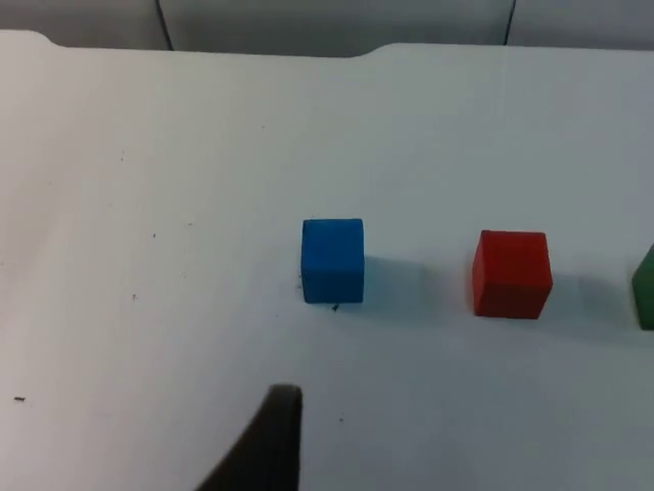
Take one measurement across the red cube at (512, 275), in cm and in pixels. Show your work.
Real span ≈ 6.9 cm
Edges: (512, 231), (512, 318)
Span in the image = 318 − 231 = 87 px
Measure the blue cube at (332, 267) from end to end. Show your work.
Real span ≈ 6.8 cm
Edges: (332, 219), (332, 303)
Span in the image = 303 − 219 = 84 px
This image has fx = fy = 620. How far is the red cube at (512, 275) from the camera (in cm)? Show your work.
Distance = focal length × real span ÷ span in the image = 620 × 6.9 ÷ 87 = 49.2 cm
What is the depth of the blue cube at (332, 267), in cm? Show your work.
Distance = focal length × real span ÷ span in the image = 620 × 6.8 ÷ 84 = 50.2 cm
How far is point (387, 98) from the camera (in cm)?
65.0
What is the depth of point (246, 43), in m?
0.766
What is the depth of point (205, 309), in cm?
51.4
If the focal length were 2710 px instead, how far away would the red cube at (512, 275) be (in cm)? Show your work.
Distance = focal length × real span ÷ span in the image = 2710 × 6.9 ÷ 87 = 214.9 cm
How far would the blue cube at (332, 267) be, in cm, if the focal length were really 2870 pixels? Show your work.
Distance = focal length × real span ÷ span in the image = 2870 × 6.8 ÷ 84 = 232.3 cm
